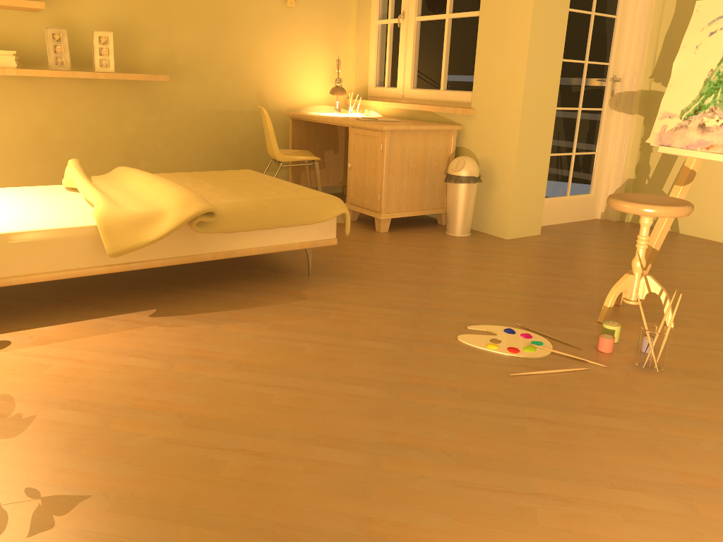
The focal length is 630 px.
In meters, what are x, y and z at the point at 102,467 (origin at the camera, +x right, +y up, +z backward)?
(-0.67, -0.51, -1.62)

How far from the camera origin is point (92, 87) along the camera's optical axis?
14.4 ft

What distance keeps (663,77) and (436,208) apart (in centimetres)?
196

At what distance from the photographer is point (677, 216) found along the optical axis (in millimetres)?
2581

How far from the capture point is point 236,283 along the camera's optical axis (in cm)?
312

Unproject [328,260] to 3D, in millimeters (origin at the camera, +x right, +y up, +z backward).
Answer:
(-188, 59, -3579)

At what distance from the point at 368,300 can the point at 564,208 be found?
250 centimetres

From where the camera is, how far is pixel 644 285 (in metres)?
2.80

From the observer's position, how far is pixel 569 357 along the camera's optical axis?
242 cm

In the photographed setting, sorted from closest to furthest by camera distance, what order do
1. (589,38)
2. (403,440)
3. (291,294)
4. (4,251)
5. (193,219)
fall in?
(403,440) < (4,251) < (193,219) < (291,294) < (589,38)

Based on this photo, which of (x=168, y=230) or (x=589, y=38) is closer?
(x=168, y=230)

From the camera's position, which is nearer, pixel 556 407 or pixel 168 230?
pixel 556 407

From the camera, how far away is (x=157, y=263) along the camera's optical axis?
274 centimetres

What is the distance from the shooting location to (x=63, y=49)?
4.10m

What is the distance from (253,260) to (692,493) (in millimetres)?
2488

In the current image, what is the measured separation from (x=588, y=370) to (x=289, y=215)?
4.95 feet

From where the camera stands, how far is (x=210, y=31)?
4.75 meters

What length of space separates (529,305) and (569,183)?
2161 millimetres

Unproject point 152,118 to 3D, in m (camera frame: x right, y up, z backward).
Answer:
(-1.56, 1.14, -4.68)

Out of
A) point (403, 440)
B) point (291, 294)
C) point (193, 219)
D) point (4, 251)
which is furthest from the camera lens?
point (291, 294)

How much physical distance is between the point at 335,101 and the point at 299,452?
14.0 ft

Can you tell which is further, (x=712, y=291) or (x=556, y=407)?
(x=712, y=291)

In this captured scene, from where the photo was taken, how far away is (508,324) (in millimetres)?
2732
